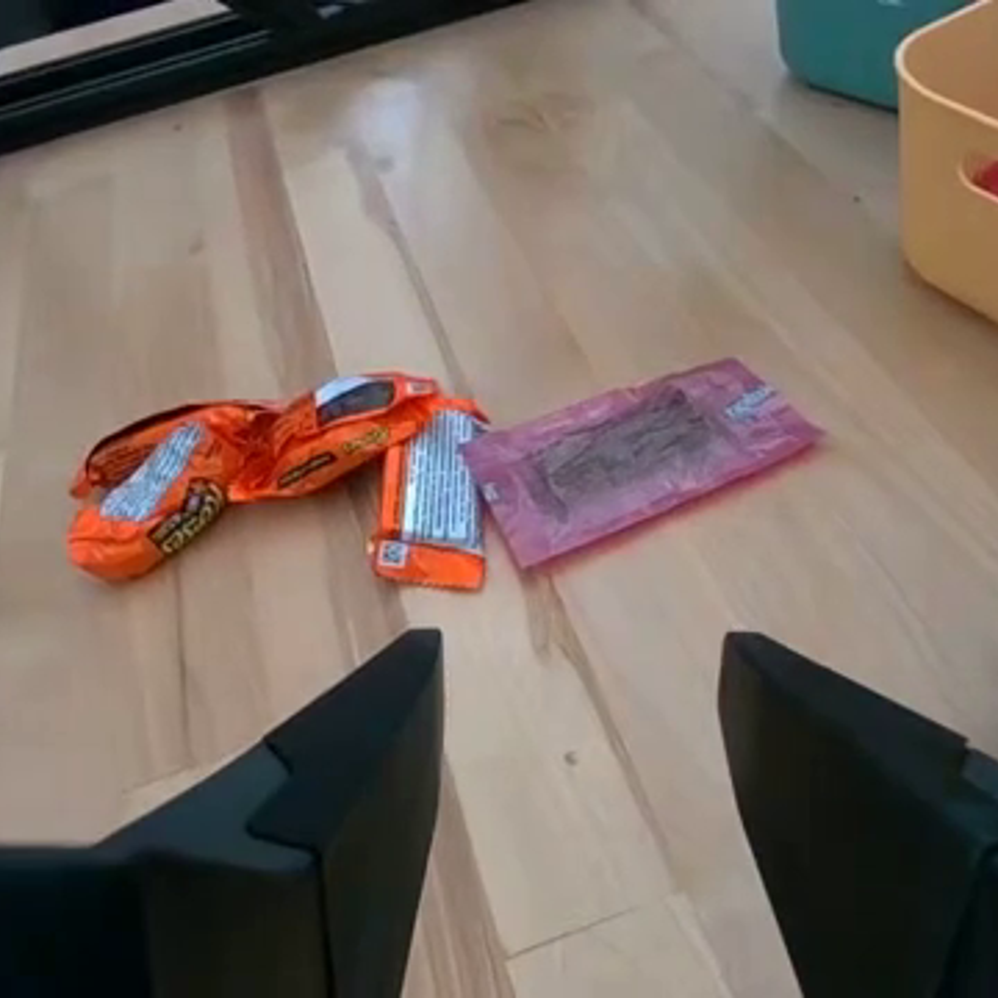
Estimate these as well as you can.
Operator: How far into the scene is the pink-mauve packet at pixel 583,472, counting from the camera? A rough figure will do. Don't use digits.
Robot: three hundred ten millimetres
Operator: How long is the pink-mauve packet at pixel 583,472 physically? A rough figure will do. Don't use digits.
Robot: one hundred eleven millimetres
